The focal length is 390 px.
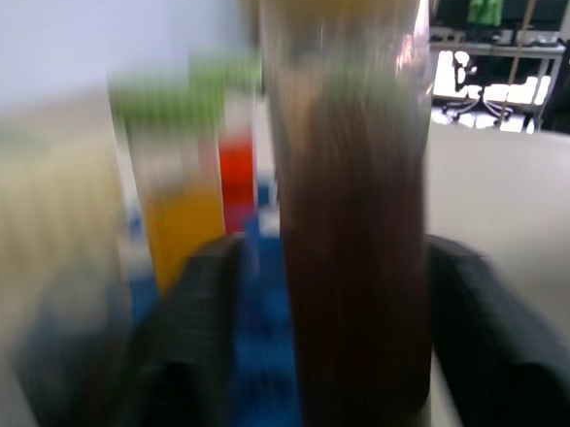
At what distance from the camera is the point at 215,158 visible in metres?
0.122

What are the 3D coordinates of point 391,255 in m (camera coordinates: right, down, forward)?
(0.020, 0.008, 0.071)

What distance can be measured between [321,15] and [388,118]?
2.1 cm

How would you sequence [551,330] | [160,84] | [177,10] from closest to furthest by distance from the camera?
1. [551,330]
2. [160,84]
3. [177,10]

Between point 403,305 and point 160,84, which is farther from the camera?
point 160,84

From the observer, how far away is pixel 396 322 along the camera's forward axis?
0.073m

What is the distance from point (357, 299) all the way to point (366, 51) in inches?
1.75

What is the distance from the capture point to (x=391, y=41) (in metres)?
0.066

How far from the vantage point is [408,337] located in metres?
0.074

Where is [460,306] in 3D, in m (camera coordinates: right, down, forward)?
(0.031, 0.016, 0.067)

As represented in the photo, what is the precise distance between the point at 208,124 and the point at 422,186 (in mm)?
66

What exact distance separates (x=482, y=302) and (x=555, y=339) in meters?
0.012

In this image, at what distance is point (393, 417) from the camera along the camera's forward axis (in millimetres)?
77

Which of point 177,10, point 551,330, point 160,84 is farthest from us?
point 177,10

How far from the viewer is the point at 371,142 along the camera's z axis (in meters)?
0.068

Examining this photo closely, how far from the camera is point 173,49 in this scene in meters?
0.849

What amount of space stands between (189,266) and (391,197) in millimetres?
41

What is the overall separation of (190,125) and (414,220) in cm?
7.0

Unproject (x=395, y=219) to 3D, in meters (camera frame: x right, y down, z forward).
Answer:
(0.020, 0.001, 0.070)

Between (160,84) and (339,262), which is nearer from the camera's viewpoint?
(339,262)

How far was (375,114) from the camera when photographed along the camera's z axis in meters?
0.067

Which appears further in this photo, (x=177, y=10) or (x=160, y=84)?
(x=177, y=10)

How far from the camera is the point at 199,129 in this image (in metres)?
0.113
